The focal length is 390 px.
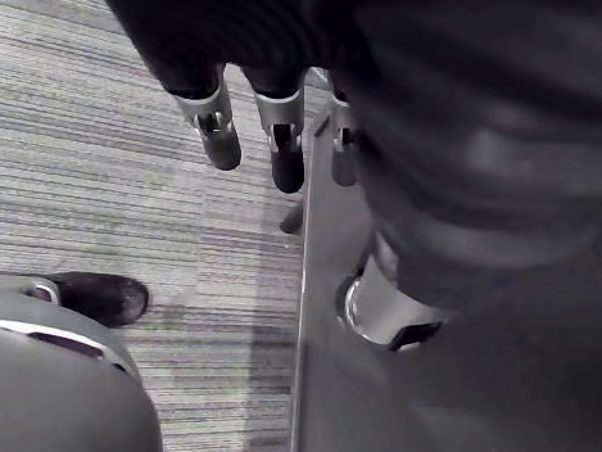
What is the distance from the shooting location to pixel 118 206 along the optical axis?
0.56m

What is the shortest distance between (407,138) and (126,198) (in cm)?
56.5

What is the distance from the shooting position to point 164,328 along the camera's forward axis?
56.3 cm

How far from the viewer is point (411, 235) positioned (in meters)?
0.09

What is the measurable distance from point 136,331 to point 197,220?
17.4cm

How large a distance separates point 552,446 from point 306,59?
160mm

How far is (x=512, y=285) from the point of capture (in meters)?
0.16

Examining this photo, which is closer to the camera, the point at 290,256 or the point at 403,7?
the point at 403,7

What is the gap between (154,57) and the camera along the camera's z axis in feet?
0.31

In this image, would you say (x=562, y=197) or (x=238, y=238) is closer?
(x=562, y=197)

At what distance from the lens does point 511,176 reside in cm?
6.5

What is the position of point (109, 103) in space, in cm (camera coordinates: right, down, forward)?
(-26.8, -17.2, 57.9)

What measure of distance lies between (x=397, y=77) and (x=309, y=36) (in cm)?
1.8

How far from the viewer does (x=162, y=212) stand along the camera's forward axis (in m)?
0.58

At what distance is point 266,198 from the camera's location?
62.6cm

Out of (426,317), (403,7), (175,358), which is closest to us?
(403,7)

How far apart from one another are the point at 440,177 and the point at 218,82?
0.08 meters

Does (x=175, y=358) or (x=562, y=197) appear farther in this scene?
(x=175, y=358)

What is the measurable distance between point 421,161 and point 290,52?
3.3 cm

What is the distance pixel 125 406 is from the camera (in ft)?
0.55

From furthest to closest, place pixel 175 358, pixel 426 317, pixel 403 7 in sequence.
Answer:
pixel 175 358 > pixel 426 317 > pixel 403 7

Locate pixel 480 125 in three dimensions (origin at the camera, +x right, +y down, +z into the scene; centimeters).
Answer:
(2.9, -1.6, 6.0)

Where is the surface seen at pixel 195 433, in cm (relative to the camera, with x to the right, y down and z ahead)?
(-14.7, 29.3, 55.7)
